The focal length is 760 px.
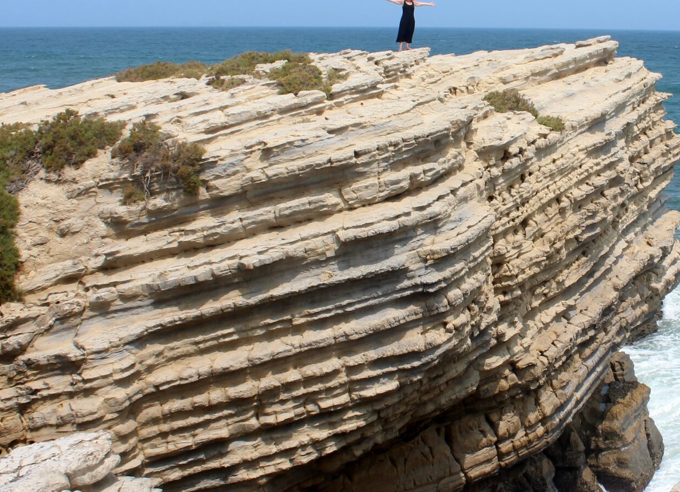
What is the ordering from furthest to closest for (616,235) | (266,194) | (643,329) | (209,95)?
(643,329)
(616,235)
(209,95)
(266,194)

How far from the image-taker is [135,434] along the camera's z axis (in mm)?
11880

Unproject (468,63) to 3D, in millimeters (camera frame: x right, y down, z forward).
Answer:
(3194, -4532, 18791)

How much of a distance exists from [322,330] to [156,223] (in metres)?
3.07

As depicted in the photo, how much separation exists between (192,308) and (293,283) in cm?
155

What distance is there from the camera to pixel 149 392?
11.8 m

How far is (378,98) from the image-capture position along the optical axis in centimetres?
1530

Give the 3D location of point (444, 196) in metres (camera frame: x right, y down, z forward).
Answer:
(1.74, -0.82, 12.61)

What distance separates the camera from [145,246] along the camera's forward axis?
12044 mm

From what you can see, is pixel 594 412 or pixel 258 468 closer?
pixel 258 468

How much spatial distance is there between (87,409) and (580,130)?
11.3 meters

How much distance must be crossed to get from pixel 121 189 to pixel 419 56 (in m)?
8.56

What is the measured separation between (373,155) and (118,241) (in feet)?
13.7

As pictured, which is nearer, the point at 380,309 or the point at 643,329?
the point at 380,309

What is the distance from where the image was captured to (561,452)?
18.9 metres

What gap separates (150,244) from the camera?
39.6 feet

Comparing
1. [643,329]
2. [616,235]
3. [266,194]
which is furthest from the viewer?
[643,329]

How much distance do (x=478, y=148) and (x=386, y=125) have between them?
219 centimetres

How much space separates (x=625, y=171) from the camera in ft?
58.5

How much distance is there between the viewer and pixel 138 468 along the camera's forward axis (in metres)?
12.0

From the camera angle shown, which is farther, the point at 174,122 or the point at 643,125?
the point at 643,125

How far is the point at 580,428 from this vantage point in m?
19.4

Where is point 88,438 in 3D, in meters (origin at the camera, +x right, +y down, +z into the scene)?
(-3.02, 2.34, 9.65)
